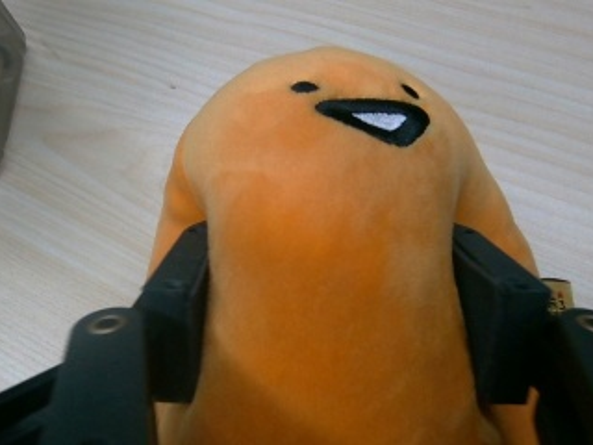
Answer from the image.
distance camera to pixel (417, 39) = 0.23 meters
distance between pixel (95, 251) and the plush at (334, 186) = 0.15 meters
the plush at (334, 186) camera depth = 0.08 meters
